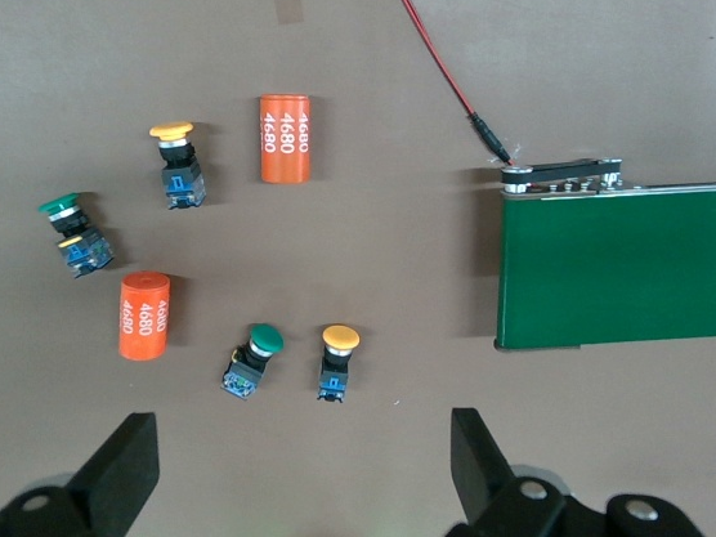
**If objects are stored in an array ordered by image column, with index 0 at the left, which gets index 0: the orange cylinder at (x=285, y=112) or the yellow cap at (x=170, y=131)? Return JSON.**
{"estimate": "the yellow cap"}

**To put the orange cylinder at (x=285, y=112) on the opposite side of the yellow cap at (x=170, y=131) in the camera's view, should it be moved right or left? Return JSON.**
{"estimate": "left"}

